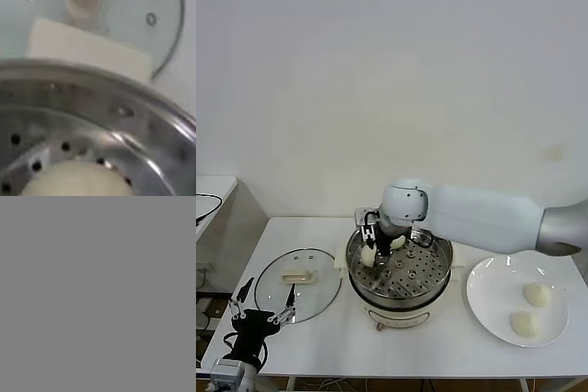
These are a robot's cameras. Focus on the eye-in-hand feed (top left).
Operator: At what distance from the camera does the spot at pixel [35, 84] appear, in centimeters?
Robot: 22.3 cm.
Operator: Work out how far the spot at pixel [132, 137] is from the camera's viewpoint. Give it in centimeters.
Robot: 26.2 cm.
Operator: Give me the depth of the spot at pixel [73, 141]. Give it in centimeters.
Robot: 27.0 cm.
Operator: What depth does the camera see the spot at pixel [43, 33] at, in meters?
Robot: 0.237 m.
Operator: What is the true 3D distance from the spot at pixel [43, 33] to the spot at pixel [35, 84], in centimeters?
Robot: 3.4 cm.
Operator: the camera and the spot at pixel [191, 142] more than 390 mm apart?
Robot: Nope.
